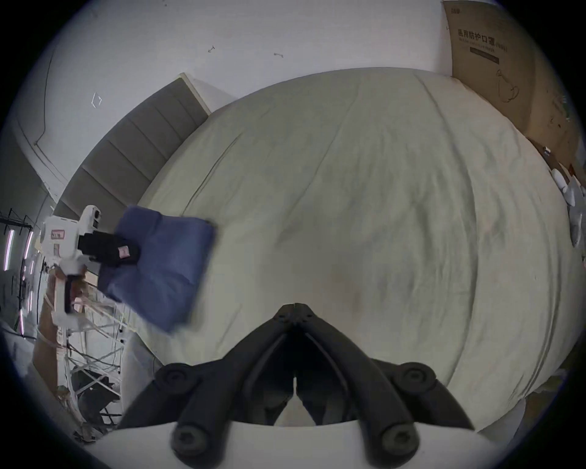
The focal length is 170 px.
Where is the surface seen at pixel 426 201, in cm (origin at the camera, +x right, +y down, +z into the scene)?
(15.5, -3.8, 16.1)

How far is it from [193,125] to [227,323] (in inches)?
43.49

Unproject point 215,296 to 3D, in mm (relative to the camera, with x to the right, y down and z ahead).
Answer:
(-98, 77, 195)

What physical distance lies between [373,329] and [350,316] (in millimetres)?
25

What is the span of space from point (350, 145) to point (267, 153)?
0.504ft

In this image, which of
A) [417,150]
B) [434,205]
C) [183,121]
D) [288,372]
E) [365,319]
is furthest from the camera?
[183,121]

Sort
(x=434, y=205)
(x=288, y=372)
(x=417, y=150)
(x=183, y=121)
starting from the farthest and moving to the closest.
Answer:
(x=183, y=121) → (x=417, y=150) → (x=434, y=205) → (x=288, y=372)

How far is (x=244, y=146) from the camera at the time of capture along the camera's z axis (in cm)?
36.4

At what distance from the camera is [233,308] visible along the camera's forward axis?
0.590 ft

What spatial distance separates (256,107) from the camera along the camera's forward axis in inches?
20.60

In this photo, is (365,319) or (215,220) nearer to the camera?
(365,319)

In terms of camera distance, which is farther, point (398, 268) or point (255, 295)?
point (255, 295)

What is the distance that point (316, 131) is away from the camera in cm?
29.6

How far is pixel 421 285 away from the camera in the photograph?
127mm

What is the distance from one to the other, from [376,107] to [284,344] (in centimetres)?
44.6

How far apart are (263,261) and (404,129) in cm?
31.8

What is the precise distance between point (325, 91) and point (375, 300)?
57.9 cm

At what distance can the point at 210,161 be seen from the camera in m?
0.393

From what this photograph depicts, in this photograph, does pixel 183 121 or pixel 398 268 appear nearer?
pixel 398 268

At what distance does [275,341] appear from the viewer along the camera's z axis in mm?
66

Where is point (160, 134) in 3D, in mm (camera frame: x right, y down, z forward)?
(-674, -510, 610)

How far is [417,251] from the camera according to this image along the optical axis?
0.142 meters

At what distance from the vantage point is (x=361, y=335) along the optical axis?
0.416 ft
